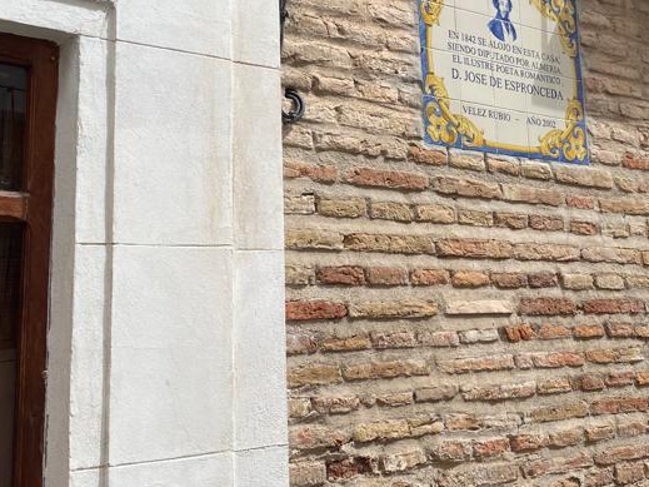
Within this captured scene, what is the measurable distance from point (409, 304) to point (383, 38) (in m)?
0.79

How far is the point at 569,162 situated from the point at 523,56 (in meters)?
0.39

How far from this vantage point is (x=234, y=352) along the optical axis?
2422 mm

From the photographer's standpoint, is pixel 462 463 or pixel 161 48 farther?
pixel 462 463

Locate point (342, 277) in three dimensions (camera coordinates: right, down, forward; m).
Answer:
(0.05, 0.09, 2.75)

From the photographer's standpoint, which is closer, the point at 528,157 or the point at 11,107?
the point at 11,107

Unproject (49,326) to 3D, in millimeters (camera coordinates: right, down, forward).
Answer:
(-602, 178, 2312)

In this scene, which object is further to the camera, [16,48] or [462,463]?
[462,463]

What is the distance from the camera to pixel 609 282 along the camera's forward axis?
11.1 feet

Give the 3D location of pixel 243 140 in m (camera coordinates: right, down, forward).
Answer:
(-0.20, -0.25, 2.50)

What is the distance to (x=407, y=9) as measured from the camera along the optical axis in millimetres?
2995

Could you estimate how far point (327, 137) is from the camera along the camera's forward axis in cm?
278

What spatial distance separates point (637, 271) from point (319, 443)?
145cm

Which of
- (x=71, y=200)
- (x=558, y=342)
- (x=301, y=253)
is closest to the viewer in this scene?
(x=71, y=200)

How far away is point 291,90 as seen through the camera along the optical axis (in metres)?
2.72

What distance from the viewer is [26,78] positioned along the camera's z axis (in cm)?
236

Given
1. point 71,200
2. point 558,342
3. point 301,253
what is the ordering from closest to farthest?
point 71,200 → point 301,253 → point 558,342

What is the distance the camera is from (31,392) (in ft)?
7.54

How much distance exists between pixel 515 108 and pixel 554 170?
0.85 feet

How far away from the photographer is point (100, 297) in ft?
7.43

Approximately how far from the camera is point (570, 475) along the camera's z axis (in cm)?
317

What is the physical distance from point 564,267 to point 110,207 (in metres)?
1.61

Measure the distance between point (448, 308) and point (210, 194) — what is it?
88cm
